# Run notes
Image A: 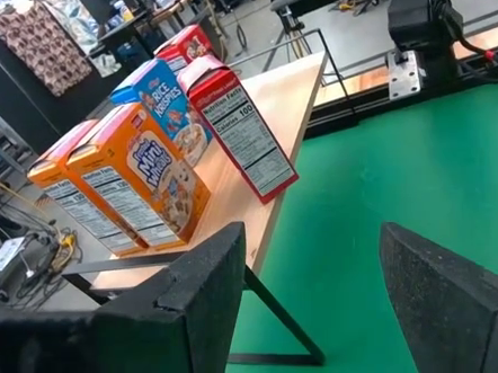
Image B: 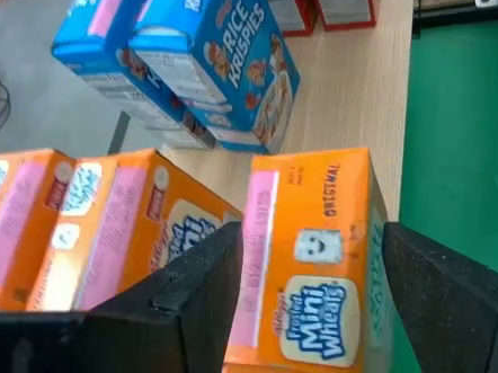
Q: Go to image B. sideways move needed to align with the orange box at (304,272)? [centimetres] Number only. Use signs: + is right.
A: -0.3
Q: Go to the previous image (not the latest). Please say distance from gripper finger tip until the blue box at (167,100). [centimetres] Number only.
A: 37.9
